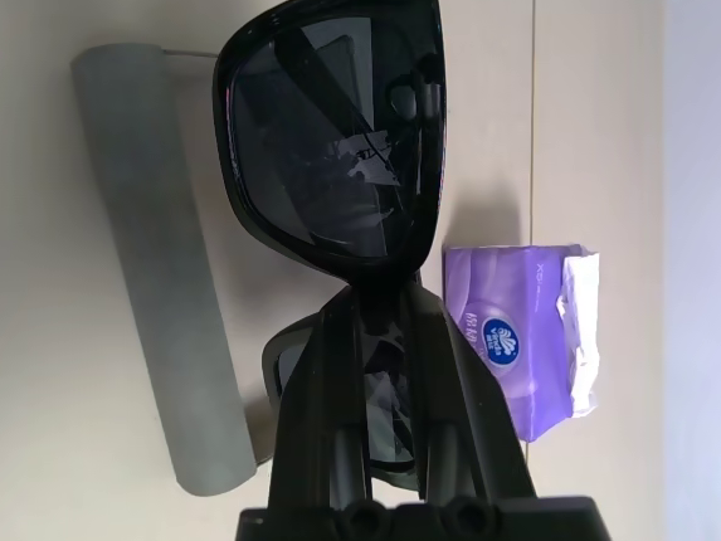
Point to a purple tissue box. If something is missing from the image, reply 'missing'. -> (493, 318)
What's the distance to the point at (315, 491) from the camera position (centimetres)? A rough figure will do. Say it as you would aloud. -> seven centimetres
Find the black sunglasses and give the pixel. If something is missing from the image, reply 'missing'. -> (331, 136)
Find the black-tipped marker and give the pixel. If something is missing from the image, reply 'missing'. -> missing
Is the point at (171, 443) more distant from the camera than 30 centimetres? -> no
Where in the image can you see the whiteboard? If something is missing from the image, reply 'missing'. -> missing
